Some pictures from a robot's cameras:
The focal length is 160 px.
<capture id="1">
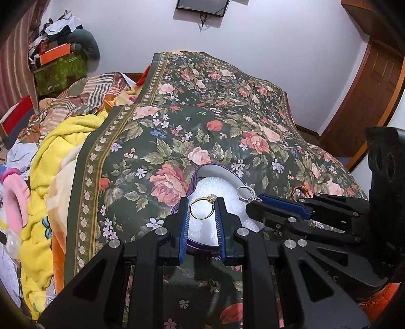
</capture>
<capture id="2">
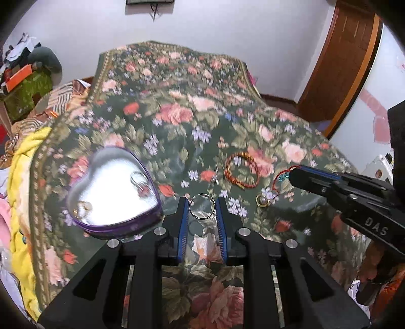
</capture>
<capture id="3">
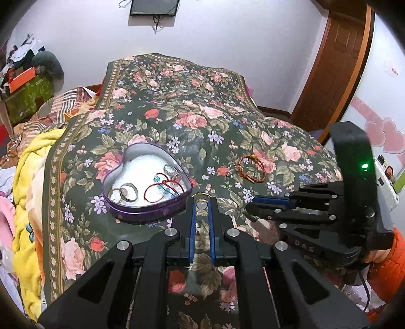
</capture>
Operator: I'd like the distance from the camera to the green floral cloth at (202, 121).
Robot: 29.4 centimeters or so.
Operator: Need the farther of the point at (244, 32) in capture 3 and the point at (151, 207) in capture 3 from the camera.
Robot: The point at (244, 32) in capture 3 is more distant.
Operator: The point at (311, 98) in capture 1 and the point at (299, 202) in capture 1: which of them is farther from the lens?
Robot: The point at (311, 98) in capture 1 is further.
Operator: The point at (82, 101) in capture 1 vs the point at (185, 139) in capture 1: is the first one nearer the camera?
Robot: No
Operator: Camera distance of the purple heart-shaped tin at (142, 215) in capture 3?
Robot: 14.4 centimeters, roughly.
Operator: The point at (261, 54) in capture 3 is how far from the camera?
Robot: About 137.7 centimeters.
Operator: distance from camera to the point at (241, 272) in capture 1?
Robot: Somewhere near 13.3 centimeters.
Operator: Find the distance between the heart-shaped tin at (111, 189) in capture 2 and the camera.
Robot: 14.2 centimeters.
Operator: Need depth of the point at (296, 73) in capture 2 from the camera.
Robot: The camera is 160.9 centimeters from the point at (296, 73) in capture 2.
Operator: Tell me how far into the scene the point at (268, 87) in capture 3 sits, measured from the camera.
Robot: That's 176.1 centimeters.
